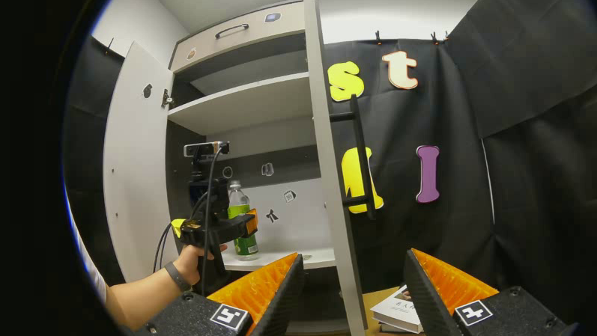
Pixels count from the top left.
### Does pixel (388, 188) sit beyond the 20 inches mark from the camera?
Yep

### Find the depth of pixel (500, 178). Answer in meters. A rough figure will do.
0.72 meters

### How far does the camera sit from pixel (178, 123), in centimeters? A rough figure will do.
64 centimeters

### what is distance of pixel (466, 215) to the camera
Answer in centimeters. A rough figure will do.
81 centimeters

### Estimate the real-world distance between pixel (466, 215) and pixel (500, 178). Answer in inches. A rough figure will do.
11 inches

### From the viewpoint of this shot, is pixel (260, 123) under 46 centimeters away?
Nope

